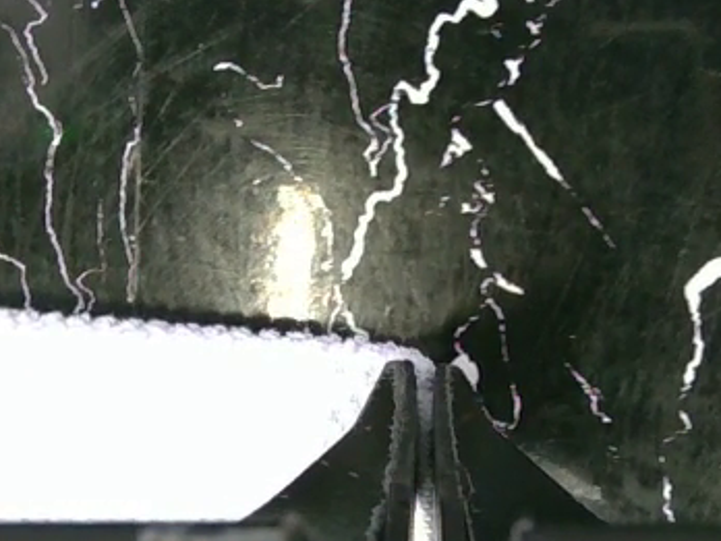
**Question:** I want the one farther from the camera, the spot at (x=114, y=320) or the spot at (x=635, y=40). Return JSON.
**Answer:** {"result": "spot at (x=114, y=320)"}

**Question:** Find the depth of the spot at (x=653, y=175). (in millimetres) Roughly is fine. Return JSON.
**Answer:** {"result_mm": 134}

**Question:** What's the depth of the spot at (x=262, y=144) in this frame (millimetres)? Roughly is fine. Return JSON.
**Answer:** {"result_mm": 153}

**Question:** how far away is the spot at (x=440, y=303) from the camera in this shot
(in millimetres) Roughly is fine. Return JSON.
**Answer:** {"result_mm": 149}

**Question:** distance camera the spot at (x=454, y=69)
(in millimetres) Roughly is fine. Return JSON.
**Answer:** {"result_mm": 140}

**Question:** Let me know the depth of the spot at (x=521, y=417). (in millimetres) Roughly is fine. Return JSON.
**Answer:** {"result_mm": 149}

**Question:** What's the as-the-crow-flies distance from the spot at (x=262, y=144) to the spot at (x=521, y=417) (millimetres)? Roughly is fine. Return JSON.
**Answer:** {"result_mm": 70}

